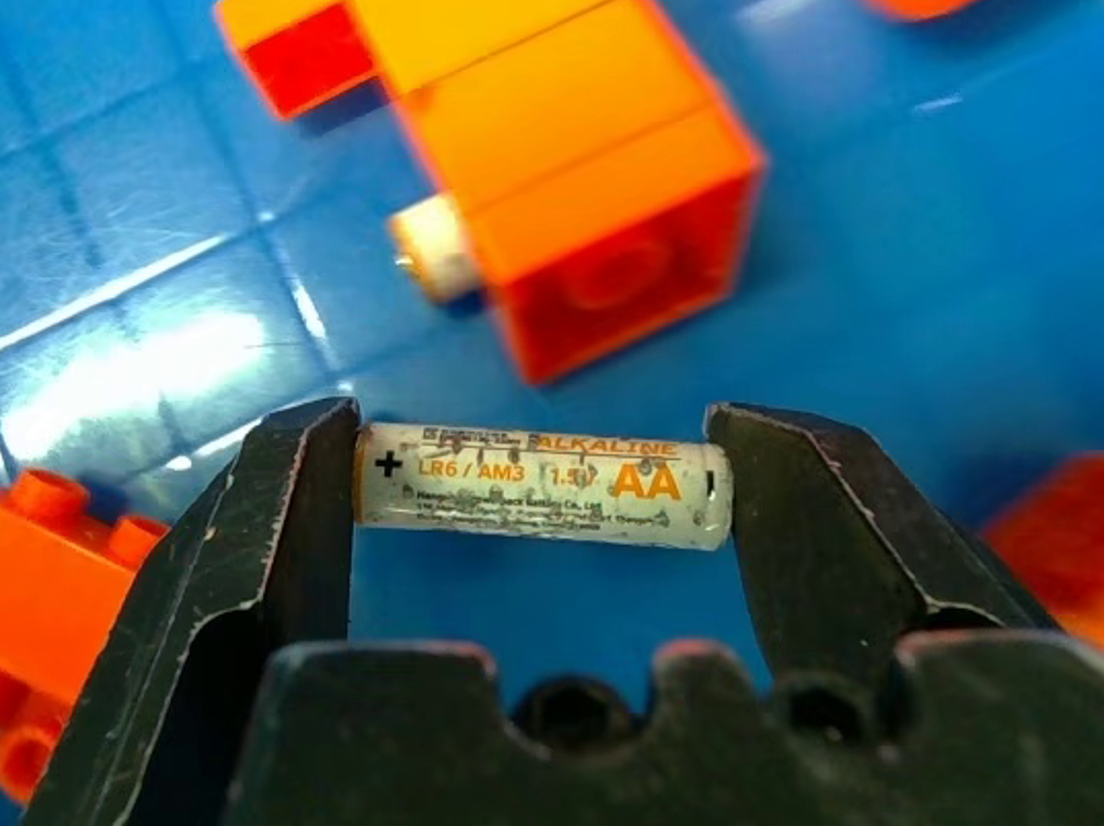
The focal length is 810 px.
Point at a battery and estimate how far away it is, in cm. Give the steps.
Location: (426, 477)
Opposite edges: (357, 472), (730, 498)
Span in pixels = √((730 − 357)² + (498 − 472)²) = 374 px
Real span ≈ 4.9 cm
Distance from the camera = focal length × real span / span in pixels = 810 × 4.9 / 374 = 10.6 cm
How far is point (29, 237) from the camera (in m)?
0.124
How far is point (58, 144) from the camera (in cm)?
12.6
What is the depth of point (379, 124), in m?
0.125
